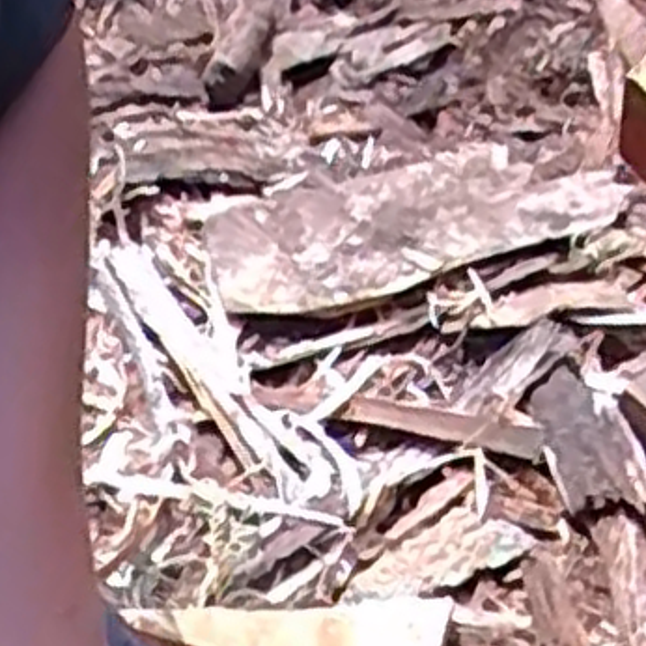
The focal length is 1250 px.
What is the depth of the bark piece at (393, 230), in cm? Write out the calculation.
Endpoints: (217, 290), (632, 189)
True size ≈ 38.1 cm
Apparent size = √((632 - 217)² + (290 - 189)²) = 427 px
Distance = focal length × true size / apparent size = 1250 × 38.1 / 427 = 111.5 cm
